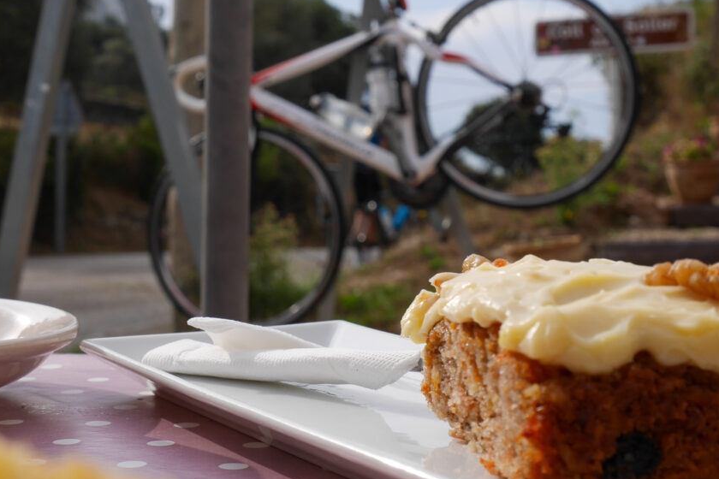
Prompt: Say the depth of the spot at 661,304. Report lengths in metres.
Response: 2.6 metres

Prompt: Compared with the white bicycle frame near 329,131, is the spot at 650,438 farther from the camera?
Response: no

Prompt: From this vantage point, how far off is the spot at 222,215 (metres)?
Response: 3.3 metres

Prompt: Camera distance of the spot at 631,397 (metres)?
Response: 2.5 metres

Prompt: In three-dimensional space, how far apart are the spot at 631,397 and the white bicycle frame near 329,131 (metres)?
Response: 2.2 metres

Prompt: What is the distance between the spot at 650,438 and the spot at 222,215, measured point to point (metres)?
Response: 1.2 metres

